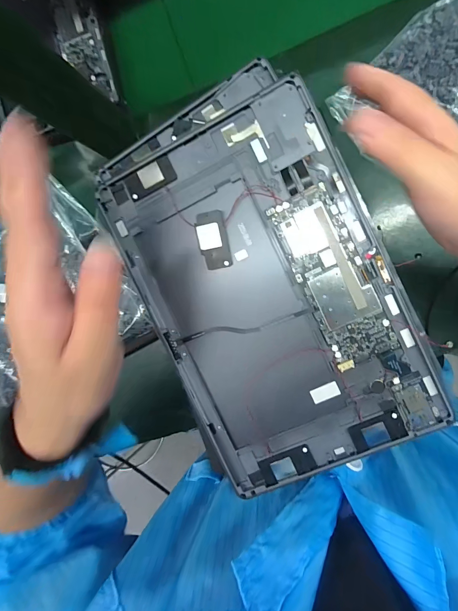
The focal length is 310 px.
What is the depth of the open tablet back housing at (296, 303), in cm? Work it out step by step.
Edges: (190, 104), (350, 461)
Actual size: about 27.6 cm
Size in pixels = sqrt((350 - 190)^2 + (461 - 104)^2) = 391 px
Distance from the camera = focal length * actual size / size in pixels = 310 * 27.6 / 391 = 21.9 cm
